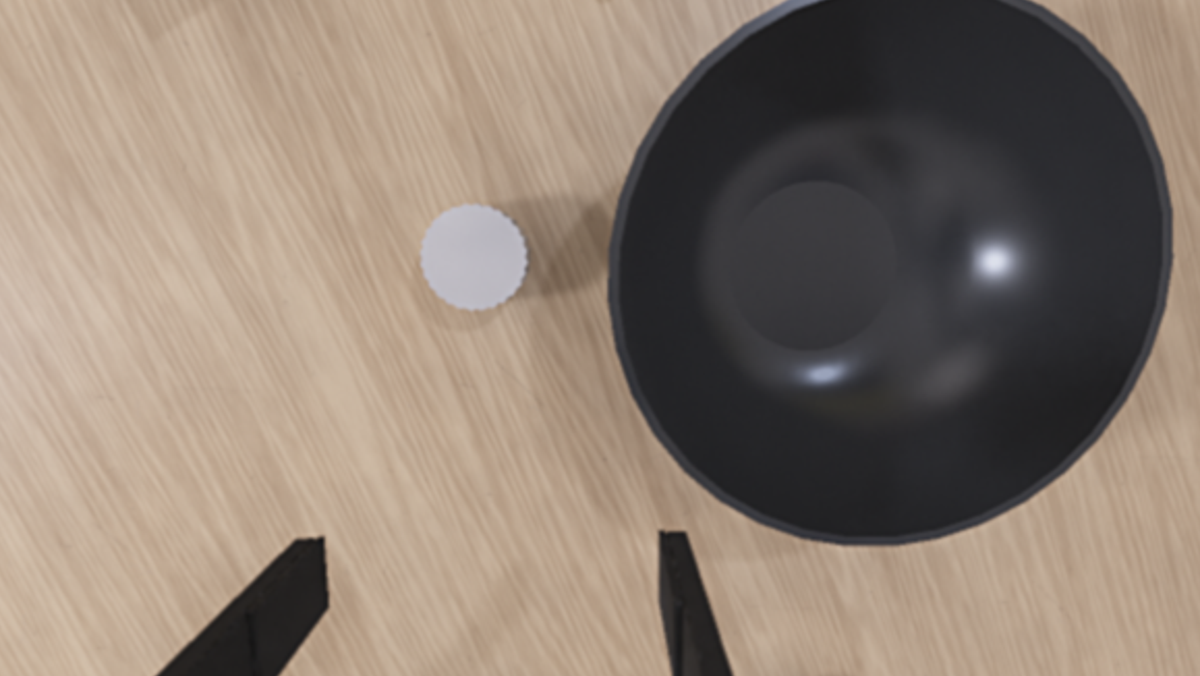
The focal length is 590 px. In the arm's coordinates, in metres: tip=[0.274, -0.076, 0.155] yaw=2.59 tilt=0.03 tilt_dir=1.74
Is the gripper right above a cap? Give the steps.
Cap: pixel (475, 256)
Where the gripper would land: (531, 425)
Error right in the image: about -0.015 m
Error up in the image: about 0.067 m
Image right, in the arm's axes = (cos(yaw), sin(yaw)) = (cos(2.59), sin(2.59)) = (-0.852, 0.524)
Image up, in the arm's axes = (-sin(yaw), cos(yaw)) = (-0.524, -0.852)
Move = error right * image right + error up * image up = -0.015 * (-0.852, 0.524) + 0.067 * (-0.524, -0.852) = (-0.022, -0.065) m
Target = tip + move = (0.274, -0.076) + (-0.022, -0.065) = (0.252, -0.141) m
Distance to move = sqrt((-0.022)^2 + (-0.065)^2) = 0.069 m
Lined up (within 0.02 m)? 0.069 >= 0.02, so no
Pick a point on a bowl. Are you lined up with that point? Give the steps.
Bowl: pixel (890, 260)
Where the gripper would land: (531, 425)
Error right in the image: about 0.135 m
Error up in the image: about 0.062 m
Image right, in the arm's axes = (cos(yaw), sin(yaw)) = (cos(2.59), sin(2.59)) = (-0.852, 0.524)
Image up, in the arm's axes = (-sin(yaw), cos(yaw)) = (-0.524, -0.852)
Move = error right * image right + error up * image up = 0.135 * (-0.852, 0.524) + 0.062 * (-0.524, -0.852) = (-0.148, 0.018) m
Target = tip + move = (0.274, -0.076) + (-0.148, 0.018) = (0.126, -0.058) m
Distance to move = sqrt((-0.148)^2 + 0.018^2) = 0.149 m
Lined up (within 0.02 m)? 0.149 >= 0.02, so no
